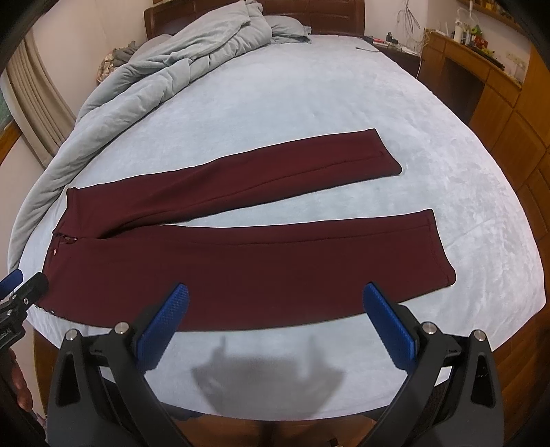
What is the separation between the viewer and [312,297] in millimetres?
260

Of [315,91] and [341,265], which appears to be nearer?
[341,265]

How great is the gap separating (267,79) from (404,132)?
518 mm

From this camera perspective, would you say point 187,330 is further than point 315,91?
No

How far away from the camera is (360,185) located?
0.350 m

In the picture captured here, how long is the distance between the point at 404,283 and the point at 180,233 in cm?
35.5

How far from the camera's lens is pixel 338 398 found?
0.195 metres

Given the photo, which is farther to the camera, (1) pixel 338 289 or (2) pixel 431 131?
(2) pixel 431 131

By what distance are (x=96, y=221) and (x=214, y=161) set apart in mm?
312

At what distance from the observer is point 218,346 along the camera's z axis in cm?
24.8

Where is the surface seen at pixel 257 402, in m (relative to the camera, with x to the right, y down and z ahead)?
(-0.023, 0.229, 0.205)

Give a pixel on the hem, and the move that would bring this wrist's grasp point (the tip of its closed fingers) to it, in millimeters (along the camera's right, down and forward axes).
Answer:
(442, 248), offset (265, -3, 129)

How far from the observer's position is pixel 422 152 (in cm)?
37.2

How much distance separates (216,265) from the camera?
0.295 m

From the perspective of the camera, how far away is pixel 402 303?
9.37 inches

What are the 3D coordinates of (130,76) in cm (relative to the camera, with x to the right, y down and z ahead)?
(-69.4, -72.4, 62.7)

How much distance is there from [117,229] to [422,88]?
1127mm

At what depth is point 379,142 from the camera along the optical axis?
0.379 meters
